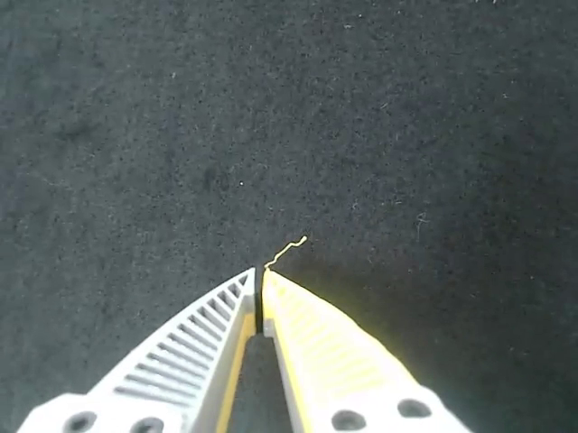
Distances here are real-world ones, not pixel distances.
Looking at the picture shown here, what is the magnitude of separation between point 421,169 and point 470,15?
7.0 centimetres

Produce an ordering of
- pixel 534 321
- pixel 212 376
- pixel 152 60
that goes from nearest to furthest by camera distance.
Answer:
1. pixel 212 376
2. pixel 534 321
3. pixel 152 60

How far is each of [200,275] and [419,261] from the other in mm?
81

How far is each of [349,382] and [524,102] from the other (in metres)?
0.141

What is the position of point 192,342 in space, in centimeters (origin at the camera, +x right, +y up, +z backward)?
(-1.9, -2.9, -9.2)

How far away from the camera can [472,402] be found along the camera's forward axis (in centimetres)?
14.2

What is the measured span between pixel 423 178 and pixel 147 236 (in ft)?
0.350

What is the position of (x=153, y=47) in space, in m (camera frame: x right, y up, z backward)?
(-0.052, 0.067, -0.169)

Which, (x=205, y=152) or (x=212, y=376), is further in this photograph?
(x=205, y=152)

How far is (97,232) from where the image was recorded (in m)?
0.155

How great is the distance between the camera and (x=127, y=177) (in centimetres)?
15.9

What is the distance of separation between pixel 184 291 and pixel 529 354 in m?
0.125

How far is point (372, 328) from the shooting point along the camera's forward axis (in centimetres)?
14.7

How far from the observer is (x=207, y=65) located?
167 millimetres

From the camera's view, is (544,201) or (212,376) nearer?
(212,376)

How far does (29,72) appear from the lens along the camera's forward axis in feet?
0.548

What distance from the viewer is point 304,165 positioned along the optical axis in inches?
6.24

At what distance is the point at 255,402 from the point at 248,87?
11.8 centimetres

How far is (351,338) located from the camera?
9.1cm

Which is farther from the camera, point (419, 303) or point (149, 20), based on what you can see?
point (149, 20)

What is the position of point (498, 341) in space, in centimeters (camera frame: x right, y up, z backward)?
(7.7, -4.6, -14.6)

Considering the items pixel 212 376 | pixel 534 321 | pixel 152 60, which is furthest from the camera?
pixel 152 60

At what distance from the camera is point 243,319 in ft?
0.357
